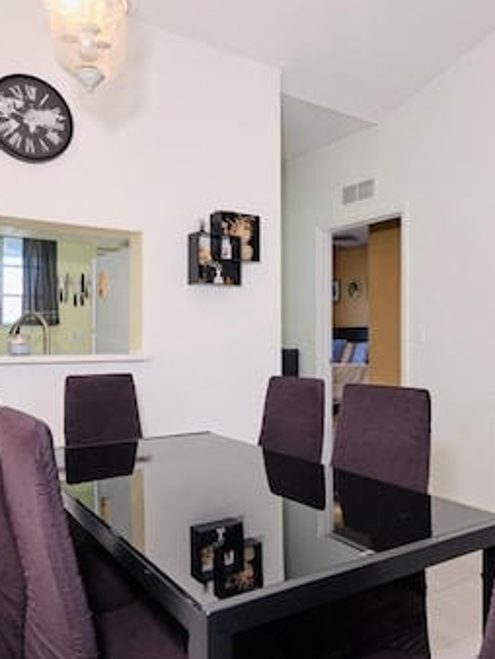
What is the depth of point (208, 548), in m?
1.127
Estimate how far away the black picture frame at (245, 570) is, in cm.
98.6
